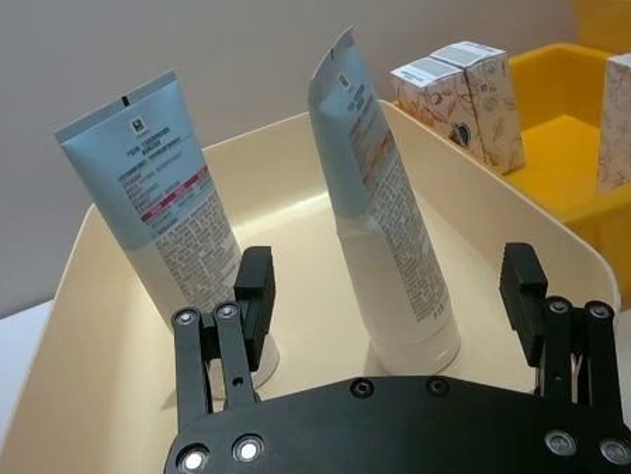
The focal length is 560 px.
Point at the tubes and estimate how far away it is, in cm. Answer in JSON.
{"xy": [162, 193], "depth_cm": 27.0}
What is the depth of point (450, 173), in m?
0.36
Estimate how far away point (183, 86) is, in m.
0.45
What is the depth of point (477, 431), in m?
0.11
